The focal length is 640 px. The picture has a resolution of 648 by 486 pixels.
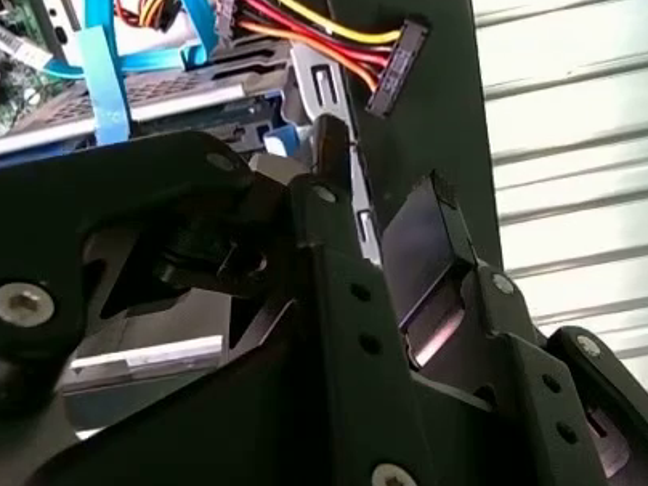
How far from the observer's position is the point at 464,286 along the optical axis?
12.5cm

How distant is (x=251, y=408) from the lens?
0.252 feet

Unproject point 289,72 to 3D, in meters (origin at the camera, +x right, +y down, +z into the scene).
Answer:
(-0.012, -0.057, 0.213)

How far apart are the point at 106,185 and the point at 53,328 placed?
1.14 inches

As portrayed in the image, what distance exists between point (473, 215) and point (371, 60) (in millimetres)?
58

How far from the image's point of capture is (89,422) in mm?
230

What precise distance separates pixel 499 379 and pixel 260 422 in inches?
1.65

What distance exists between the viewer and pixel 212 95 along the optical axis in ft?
0.65

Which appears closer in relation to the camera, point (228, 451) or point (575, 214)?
point (228, 451)

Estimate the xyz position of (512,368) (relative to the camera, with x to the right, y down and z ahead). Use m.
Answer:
(0.029, 0.019, 0.097)

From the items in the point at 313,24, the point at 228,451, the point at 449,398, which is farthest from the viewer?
the point at 313,24

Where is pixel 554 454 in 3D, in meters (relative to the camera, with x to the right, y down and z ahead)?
(0.029, 0.027, 0.081)

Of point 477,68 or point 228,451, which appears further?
point 477,68

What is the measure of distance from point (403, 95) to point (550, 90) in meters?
0.21

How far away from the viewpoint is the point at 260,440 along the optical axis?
0.241 ft

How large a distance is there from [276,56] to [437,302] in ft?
0.47

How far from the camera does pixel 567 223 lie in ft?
1.25

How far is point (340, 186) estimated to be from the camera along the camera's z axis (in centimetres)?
12.5

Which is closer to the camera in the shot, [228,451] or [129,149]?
[228,451]

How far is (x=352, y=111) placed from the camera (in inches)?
6.94

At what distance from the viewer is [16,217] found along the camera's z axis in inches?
3.09

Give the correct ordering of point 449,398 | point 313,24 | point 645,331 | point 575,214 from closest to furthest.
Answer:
point 449,398 → point 313,24 → point 575,214 → point 645,331

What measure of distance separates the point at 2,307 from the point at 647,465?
9.6cm
